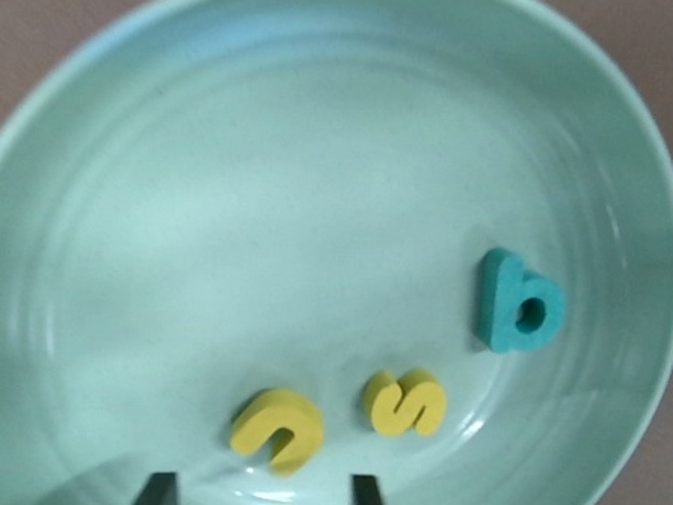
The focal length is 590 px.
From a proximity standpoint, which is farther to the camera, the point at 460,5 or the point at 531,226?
the point at 531,226

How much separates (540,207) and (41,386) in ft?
0.480

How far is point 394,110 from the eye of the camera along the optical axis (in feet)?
0.505

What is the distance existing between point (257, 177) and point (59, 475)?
0.100 m

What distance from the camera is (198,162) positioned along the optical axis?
14.7 centimetres

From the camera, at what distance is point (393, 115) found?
154 millimetres

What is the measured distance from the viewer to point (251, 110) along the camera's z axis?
0.479 ft

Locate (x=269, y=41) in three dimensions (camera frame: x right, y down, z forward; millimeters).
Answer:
(-16, -49, 139)

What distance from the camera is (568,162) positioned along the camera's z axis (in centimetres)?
16.3

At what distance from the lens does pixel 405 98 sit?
0.153m

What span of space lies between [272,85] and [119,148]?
0.131 feet

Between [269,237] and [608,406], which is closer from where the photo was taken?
[269,237]

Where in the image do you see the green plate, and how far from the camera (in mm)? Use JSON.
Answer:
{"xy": [273, 159], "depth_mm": 151}

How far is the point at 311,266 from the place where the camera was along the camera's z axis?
0.533 feet

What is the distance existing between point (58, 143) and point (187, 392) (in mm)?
76

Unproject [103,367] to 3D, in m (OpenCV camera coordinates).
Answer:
(-0.064, 0.032, 0.156)

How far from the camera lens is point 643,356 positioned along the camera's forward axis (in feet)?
0.574

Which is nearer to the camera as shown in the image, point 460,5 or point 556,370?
point 460,5
